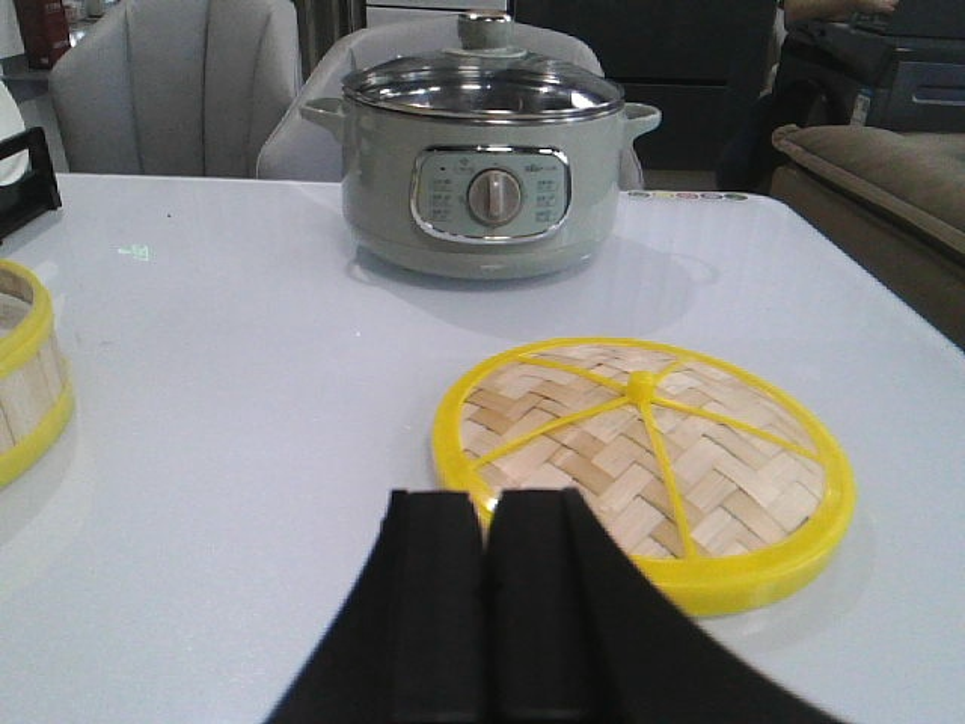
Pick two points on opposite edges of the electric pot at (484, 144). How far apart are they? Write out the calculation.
Physical size ≈ 25.8 cm
Edge pixels: (347, 75), (605, 237)
Size in pixels = √((605 - 347)² + (237 - 75)²) = 305 px
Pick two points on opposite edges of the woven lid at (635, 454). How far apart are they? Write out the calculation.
Physical size ≈ 21.6 cm
Edge pixels: (464, 377), (836, 545)
Size in pixels = √((836 - 464)² + (545 - 377)²) = 408 px
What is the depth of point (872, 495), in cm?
40.0
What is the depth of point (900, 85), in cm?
163.5
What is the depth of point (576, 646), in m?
0.083
